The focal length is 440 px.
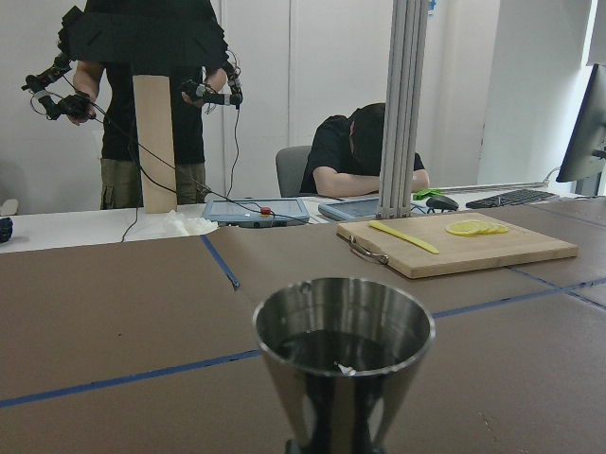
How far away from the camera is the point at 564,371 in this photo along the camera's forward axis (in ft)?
1.34

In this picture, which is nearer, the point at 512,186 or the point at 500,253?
the point at 500,253

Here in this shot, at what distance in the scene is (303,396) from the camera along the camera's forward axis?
0.18 metres

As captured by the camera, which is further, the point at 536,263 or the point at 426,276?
the point at 536,263

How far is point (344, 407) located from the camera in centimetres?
17.9

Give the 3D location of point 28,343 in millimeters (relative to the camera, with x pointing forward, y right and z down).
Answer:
(431, -270, 113)

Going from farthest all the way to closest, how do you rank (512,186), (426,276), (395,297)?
1. (512,186)
2. (426,276)
3. (395,297)

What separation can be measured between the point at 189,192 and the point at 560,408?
1515mm

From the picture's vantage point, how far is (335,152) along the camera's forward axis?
1650 millimetres

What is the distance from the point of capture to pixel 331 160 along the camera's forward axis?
5.343 ft

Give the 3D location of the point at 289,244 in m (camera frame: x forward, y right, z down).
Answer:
(0.751, -0.024, 0.026)

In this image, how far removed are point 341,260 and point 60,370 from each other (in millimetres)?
407

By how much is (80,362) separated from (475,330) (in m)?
0.40

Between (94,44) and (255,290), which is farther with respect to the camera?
(94,44)

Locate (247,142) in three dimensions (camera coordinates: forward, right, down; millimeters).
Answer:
(2701, -343, -536)

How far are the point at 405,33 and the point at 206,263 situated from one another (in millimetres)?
550

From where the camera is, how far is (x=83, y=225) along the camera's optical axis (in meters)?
1.18

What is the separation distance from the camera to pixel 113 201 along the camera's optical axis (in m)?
1.58

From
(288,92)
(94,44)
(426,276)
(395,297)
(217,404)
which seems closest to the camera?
(395,297)

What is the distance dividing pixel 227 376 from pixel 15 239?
0.92m

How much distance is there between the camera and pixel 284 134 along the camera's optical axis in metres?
2.79

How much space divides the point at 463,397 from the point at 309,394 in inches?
9.48

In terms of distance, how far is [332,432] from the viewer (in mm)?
186
